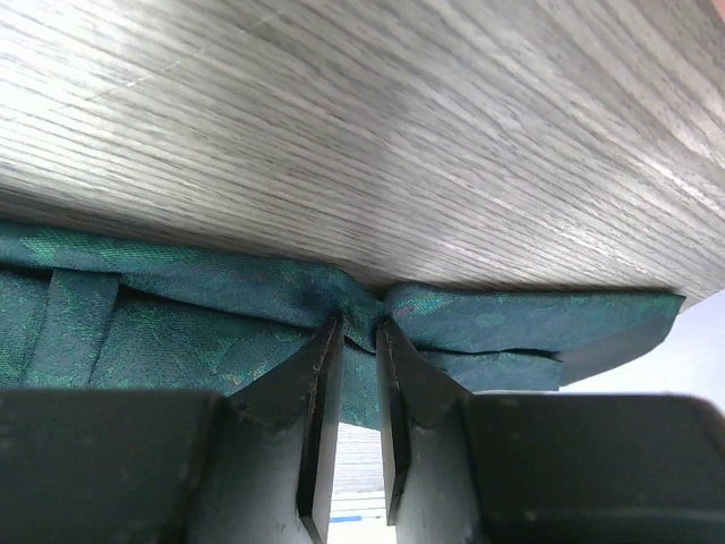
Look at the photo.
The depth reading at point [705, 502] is 3 cm.
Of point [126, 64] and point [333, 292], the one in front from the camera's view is point [126, 64].
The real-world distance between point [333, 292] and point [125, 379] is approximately 6 cm.
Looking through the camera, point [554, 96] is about 10 cm away.
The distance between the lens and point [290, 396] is 8 cm.
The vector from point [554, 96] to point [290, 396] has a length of 9 cm.
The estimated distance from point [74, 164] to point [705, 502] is 11 cm.
